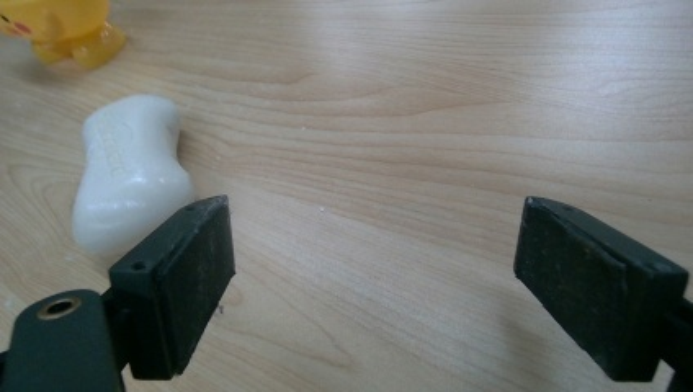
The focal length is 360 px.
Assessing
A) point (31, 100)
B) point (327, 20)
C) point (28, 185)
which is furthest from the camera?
point (31, 100)

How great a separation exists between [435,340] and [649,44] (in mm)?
175

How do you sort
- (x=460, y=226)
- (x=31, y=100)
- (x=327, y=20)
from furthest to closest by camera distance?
(x=31, y=100) > (x=327, y=20) > (x=460, y=226)

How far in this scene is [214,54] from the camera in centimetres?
25.5

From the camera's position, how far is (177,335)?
0.065 m

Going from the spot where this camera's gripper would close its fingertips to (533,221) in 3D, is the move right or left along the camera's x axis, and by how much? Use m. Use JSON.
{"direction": "right", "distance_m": 0.035}

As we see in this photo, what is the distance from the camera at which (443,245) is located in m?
0.128

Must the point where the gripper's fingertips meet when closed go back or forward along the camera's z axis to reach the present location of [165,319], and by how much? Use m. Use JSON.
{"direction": "back", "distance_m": 0.049}

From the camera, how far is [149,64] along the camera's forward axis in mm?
269

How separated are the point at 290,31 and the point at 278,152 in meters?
0.121

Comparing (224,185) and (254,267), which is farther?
(224,185)

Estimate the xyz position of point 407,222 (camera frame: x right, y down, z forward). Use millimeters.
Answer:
(24, 11, 137)

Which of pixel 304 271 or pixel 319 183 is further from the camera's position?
pixel 319 183

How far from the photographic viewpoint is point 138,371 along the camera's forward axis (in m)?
0.065

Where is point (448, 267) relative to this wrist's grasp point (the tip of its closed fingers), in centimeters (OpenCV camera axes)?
(2.7, 1.8, 1.1)

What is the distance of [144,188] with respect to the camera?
142 mm

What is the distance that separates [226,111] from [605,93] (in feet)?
0.631

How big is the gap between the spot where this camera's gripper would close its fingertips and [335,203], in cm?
4.0

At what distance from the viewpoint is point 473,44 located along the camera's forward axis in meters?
0.197

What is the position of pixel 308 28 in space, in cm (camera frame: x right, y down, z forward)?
(-2.7, -11.8, 24.9)

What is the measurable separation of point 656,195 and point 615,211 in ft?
0.051

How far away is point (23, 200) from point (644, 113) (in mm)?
311

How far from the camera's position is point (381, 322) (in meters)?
0.116

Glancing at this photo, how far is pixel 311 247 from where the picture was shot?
14.0 cm

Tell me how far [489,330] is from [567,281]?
4.2cm

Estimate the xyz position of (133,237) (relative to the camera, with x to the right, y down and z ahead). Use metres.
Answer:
(-0.084, 0.017, 0.140)

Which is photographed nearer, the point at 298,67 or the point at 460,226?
the point at 460,226
